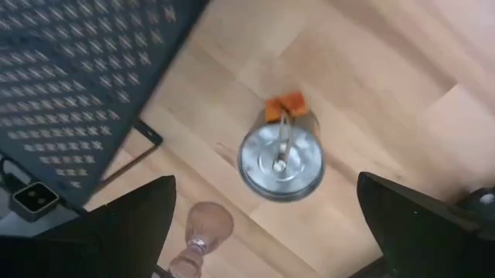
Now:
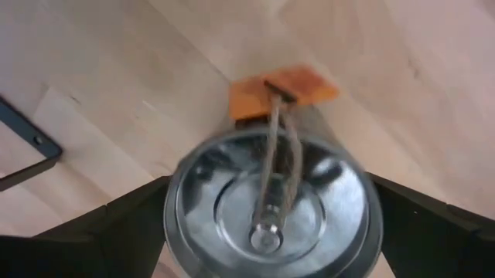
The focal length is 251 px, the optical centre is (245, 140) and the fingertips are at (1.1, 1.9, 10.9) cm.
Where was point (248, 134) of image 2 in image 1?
[272, 126]
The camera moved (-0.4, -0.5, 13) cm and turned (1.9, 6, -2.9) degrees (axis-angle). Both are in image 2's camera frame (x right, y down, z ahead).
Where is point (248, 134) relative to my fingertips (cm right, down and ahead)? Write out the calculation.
Same point in image 1: (272, 126)
Lens distortion: small
With the camera's turn undone = (272, 126) rotated by (-1.9, -6, 2.9) degrees = (246, 135)
Parallax in x = 246 - 248 = -2 px, too small to triangulate
Depth by eye: about 9.1 cm
Right of the camera = (x - centre x) * depth / focal length = (248 - 245) * 9.1 / 251 = 0.1 cm
Down from the camera = (y - centre y) * depth / focal length = (134 - 140) * 9.1 / 251 = -0.2 cm
From the fingertips = (right, down, depth) - fingertips = (0.1, -0.2, 9.1) - (1.1, 1.9, 10.9) = (-1.0, -2.1, -1.8) cm
Between the fingers? no
